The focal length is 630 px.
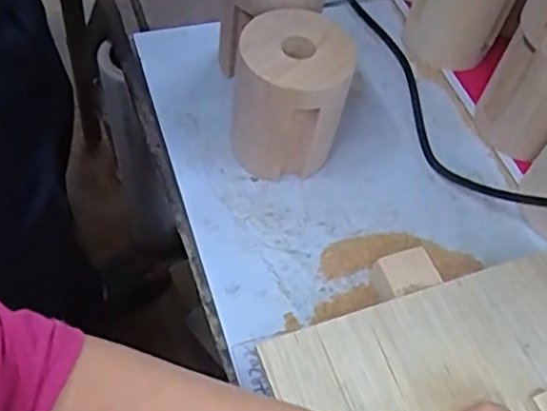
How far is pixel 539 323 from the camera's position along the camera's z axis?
402mm

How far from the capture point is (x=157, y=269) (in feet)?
3.77

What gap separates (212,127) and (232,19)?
0.275ft

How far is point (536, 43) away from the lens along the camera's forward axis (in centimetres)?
44.9

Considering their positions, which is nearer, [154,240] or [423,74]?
[423,74]

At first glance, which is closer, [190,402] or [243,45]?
[190,402]

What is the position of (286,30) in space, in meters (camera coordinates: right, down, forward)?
(0.009, -0.119, 0.430)

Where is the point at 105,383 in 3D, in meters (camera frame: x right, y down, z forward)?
(-0.074, 0.078, 0.278)

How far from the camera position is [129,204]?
119.5 centimetres

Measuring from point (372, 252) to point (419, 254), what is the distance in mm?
39

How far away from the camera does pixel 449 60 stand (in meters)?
0.57

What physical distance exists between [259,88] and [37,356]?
0.22 m

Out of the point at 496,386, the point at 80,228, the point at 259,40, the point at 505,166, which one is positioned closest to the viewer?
the point at 496,386

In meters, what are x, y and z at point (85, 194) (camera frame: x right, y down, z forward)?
(-0.359, -0.021, 1.206)

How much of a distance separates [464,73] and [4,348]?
46.1cm

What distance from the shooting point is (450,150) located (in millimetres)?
520

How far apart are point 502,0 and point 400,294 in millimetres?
273

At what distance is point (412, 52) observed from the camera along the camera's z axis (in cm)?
57.8

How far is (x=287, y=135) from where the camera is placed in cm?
44.3

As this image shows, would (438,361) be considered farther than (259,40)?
No

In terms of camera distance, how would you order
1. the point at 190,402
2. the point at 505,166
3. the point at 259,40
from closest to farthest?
the point at 190,402 < the point at 259,40 < the point at 505,166

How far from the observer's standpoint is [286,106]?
0.42 metres

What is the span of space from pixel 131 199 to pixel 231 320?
2.695 ft
